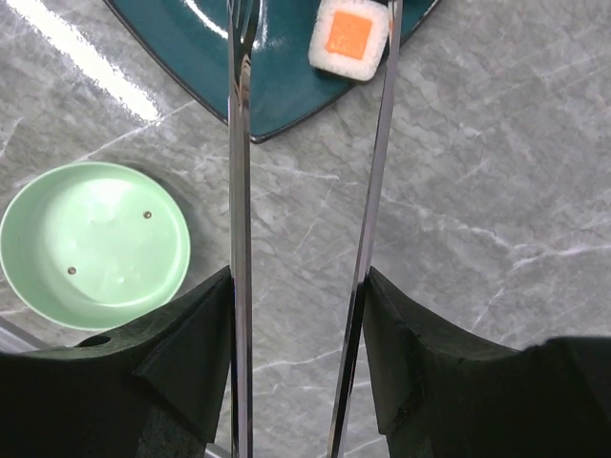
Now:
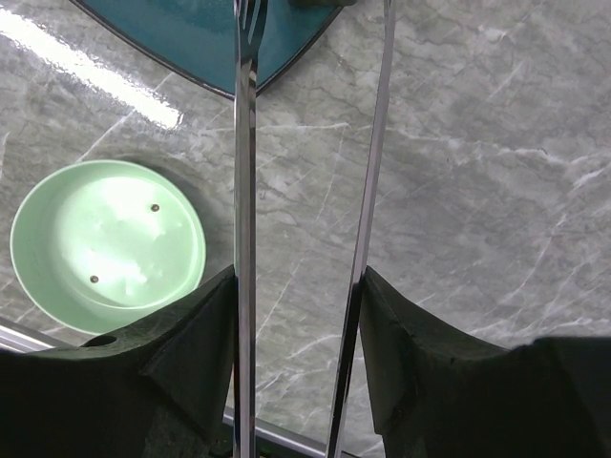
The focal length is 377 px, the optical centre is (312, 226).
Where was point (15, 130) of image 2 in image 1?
[30, 116]
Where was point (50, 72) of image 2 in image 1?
[80, 74]
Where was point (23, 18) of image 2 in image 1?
[69, 23]
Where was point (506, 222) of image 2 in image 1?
[454, 287]
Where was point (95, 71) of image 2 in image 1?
[124, 82]
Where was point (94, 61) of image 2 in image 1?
[125, 75]
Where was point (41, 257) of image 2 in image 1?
[26, 240]
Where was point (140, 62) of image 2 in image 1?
[168, 85]
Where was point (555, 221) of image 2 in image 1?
[493, 293]
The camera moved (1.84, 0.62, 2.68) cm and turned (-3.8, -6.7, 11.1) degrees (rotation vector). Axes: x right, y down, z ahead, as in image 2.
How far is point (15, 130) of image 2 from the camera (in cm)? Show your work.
Same point in image 1: (30, 116)
Lens distortion: small
Corrected for the turn = (30, 116) rotated by (3.8, 6.7, -11.1) degrees = (73, 148)
Shift in x = 73 - 15 = 58 px
Pixels from centre = 73 - 312 = -239 px
Depth = (focal length * move right - pixels from centre * move ahead) / shift = (377 * 1.84 - (-239) * 2.68) / 58 = (693.68 - (-640.52)) / 58 = 1334.2 / 58 = 23.0 cm
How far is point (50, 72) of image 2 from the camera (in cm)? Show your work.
Same point in image 1: (80, 74)
Lens distortion: small
Corrected for the turn = (80, 74) rotated by (3.8, 6.7, -11.1) degrees = (107, 97)
Shift in x = 107 - 50 = 57 px
Pixels from centre = 107 - 312 = -205 px
Depth = (focal length * move right - pixels from centre * move ahead) / shift = (377 * 1.84 - (-205) * 2.68) / 57 = (693.68 - (-549.4)) / 57 = 1243.08 / 57 = 21.8 cm
